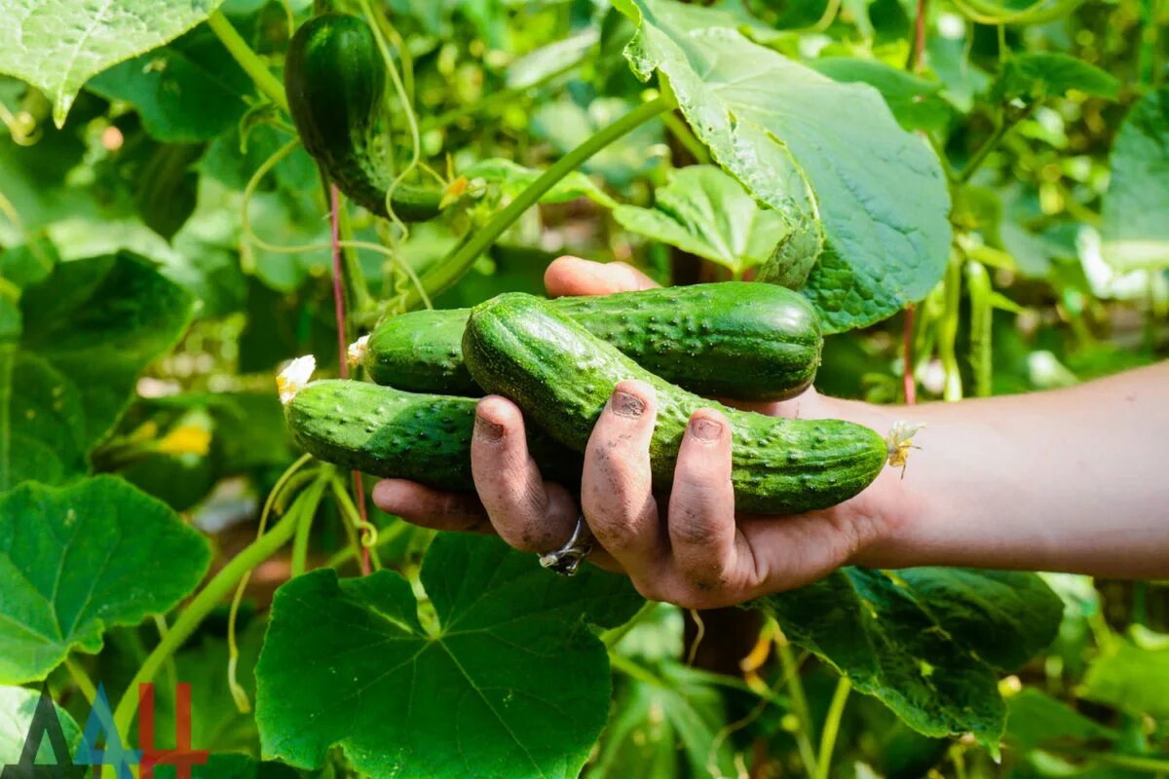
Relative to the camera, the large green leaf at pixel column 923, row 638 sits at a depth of 20.5 inches.
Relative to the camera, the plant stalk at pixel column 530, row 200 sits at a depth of 19.1 inches.
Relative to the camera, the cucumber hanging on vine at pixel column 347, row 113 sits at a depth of 18.5 inches.
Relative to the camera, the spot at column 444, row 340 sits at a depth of 17.7 inches.
